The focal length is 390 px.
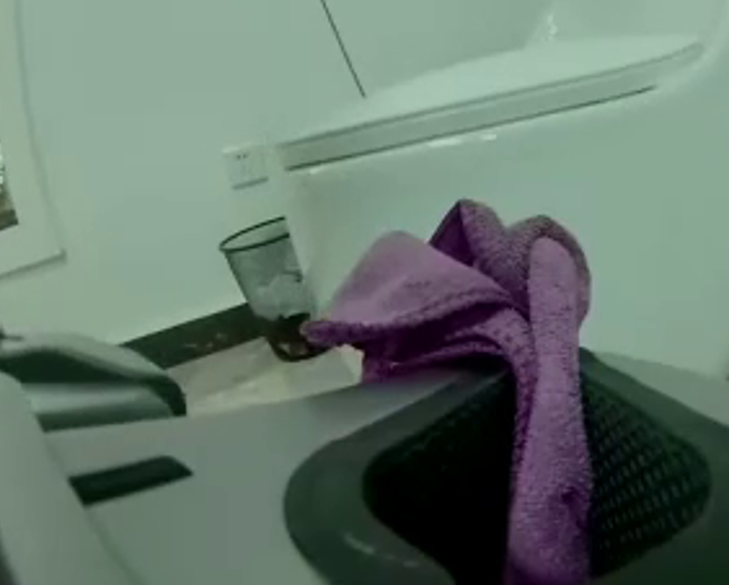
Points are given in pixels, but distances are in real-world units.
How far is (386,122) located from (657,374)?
0.206 metres

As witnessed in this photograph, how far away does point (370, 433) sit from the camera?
0.083 metres

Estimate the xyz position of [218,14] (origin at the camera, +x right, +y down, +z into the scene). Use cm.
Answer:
(-41.1, -61.4, 84.3)

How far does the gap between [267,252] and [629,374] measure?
0.800 metres

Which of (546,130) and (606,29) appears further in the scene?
(606,29)

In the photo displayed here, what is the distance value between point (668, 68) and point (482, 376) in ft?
0.901

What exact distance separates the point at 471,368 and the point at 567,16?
24.59 inches

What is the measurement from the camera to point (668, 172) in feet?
0.711

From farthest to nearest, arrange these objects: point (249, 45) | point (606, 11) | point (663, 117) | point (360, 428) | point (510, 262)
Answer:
point (249, 45) → point (606, 11) → point (663, 117) → point (510, 262) → point (360, 428)

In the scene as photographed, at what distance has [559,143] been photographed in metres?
0.212

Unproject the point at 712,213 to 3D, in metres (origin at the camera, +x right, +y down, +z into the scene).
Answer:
(0.281, -0.047, 0.234)

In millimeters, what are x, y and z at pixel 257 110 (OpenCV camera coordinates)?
(-285, -415, 938)

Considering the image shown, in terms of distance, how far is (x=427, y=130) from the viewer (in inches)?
8.91

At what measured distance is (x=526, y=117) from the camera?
0.686 ft

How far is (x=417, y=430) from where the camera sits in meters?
0.083

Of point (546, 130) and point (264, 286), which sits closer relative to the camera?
point (546, 130)

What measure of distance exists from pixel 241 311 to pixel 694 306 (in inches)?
40.62

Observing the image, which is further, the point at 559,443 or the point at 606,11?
the point at 606,11

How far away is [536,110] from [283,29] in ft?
2.951

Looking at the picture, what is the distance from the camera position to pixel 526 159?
220 mm

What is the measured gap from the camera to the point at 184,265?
3.464ft

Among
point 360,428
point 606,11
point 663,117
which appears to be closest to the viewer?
point 360,428

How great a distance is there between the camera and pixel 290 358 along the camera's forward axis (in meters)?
0.983
